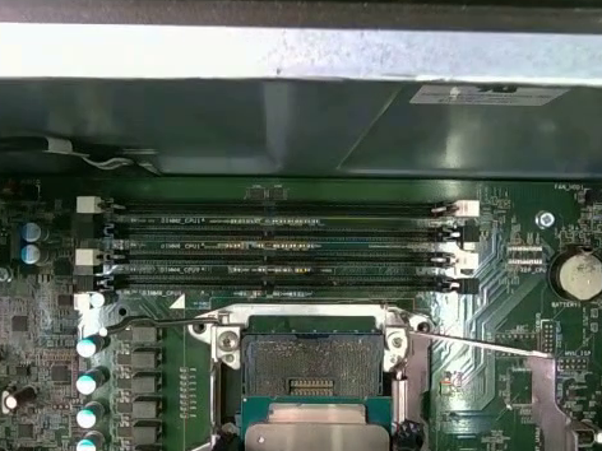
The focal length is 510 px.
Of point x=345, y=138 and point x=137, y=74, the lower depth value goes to point x=137, y=74.
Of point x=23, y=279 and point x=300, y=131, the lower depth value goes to point x=300, y=131.
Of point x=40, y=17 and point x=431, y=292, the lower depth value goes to point x=40, y=17.
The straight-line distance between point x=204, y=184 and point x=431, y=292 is 10.6 cm.
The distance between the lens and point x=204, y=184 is 21.2 cm.
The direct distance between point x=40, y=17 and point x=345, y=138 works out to 9.8 cm.
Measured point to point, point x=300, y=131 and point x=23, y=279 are 14.1 cm apart.
